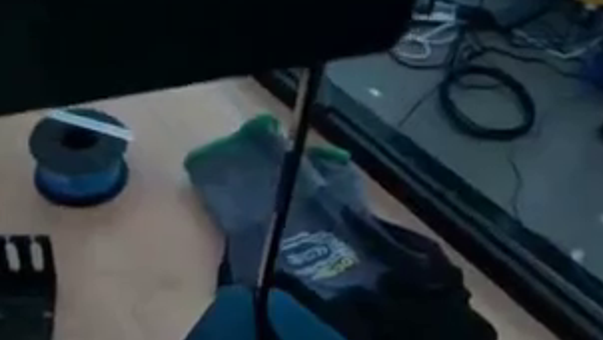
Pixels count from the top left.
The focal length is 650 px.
A string stretched from pixel x=242, y=137 to pixel x=452, y=59 would measure 1.92 m.
When pixel x=580, y=157 and pixel x=536, y=269 are compared by distance to the camera, the closer is pixel x=536, y=269.
Measured in 3D, the distance from pixel x=536, y=269 to pixel x=518, y=65 is 1.98 m.
In this image, the depth of pixel x=452, y=59 is roughly 2.28 m.
Along the camera's viewing axis, pixel x=242, y=137 is 0.46 m out.
Between pixel x=546, y=201 and pixel x=502, y=51, the lens is nearest to pixel x=546, y=201.
